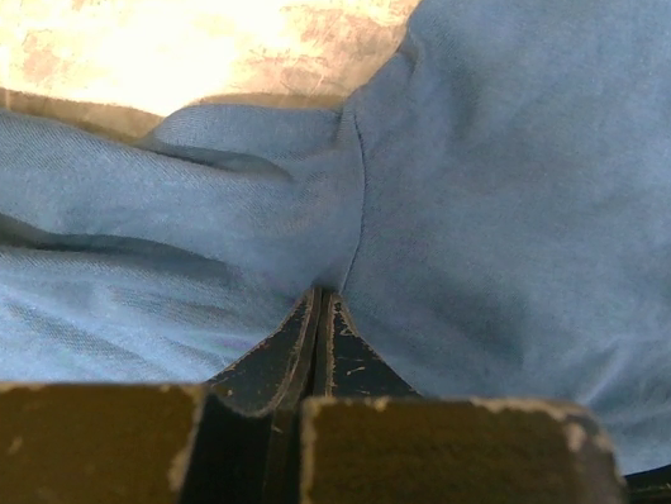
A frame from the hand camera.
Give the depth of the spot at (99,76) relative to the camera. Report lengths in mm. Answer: 125
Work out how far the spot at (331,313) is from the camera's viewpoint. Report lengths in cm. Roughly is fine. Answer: 12
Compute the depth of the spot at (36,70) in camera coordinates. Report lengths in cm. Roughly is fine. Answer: 12
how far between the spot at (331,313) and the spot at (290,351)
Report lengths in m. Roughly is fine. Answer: 0.03
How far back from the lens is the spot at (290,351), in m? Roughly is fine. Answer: 0.10
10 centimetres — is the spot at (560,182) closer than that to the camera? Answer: No
